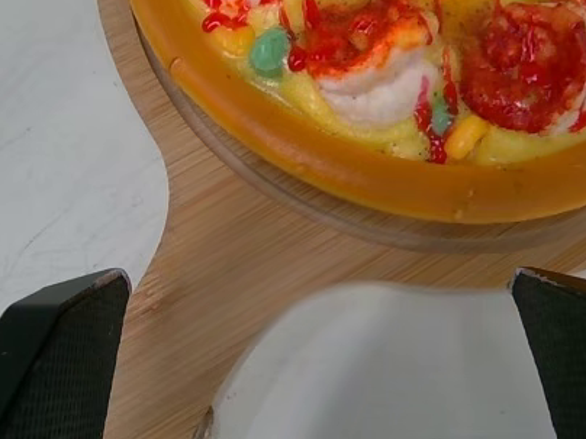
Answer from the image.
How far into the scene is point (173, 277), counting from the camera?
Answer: It's 136 mm away.
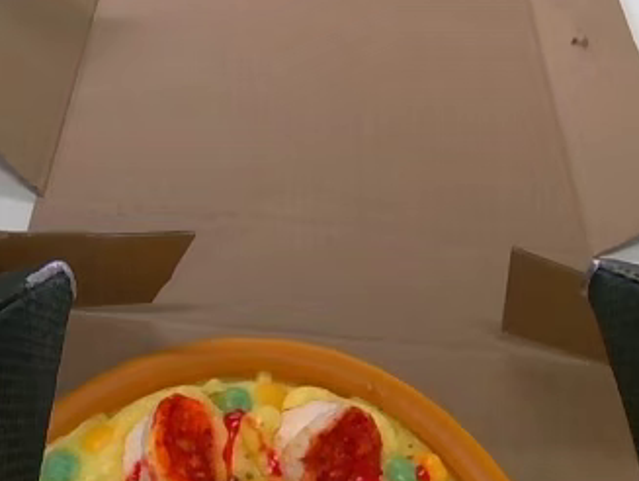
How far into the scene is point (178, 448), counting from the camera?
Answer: It's 213 mm away.
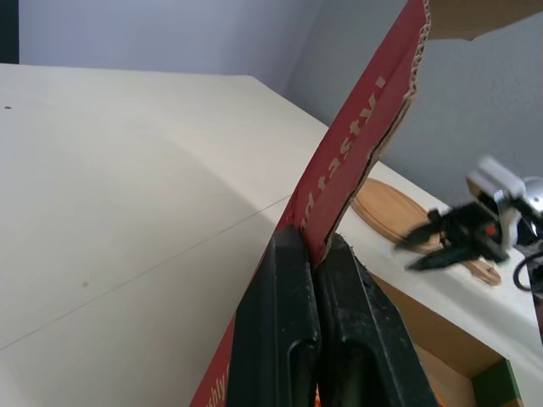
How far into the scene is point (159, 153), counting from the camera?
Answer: It's 442 mm away.
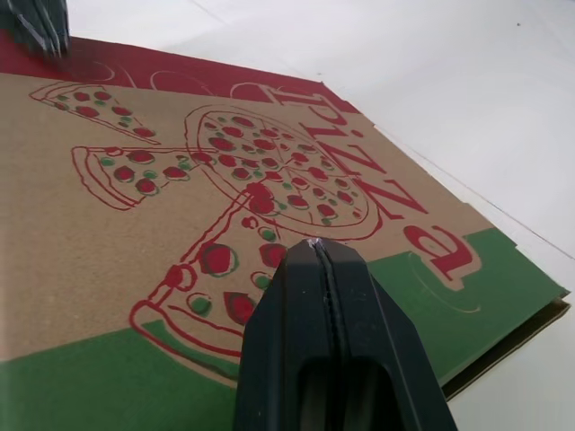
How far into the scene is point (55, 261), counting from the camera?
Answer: It's 83 mm away.
